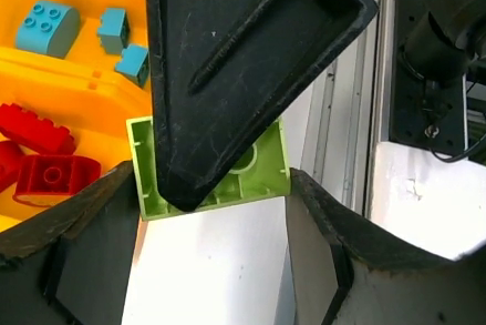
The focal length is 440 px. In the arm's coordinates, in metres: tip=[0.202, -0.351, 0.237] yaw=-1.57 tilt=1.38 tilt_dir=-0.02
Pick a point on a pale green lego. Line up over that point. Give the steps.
Pale green lego: pixel (262, 173)
Where the gripper would land: (212, 177)
Error right in the picture: about 0.016 m
Error up in the picture: about -0.004 m
Picture right, in the arm's axes = (cos(yaw), sin(yaw)) = (cos(-1.57), sin(-1.57)) = (0.001, -1.000)
Picture up, in the arm's axes = (-sin(yaw), cos(yaw)) = (1.000, 0.001)
Move = error right * picture right + error up * picture up = 0.016 * (0.001, -1.000) + (-0.004) * (1.000, 0.001) = (-0.004, -0.016) m
Target = tip + move = (0.202, -0.351) + (-0.004, -0.016) = (0.198, -0.367) m
Length of the move = sqrt((-0.004)^2 + (-0.016)^2) = 0.016 m
Lined up already (within 0.02 m)? 0.016 < 0.02, so yes
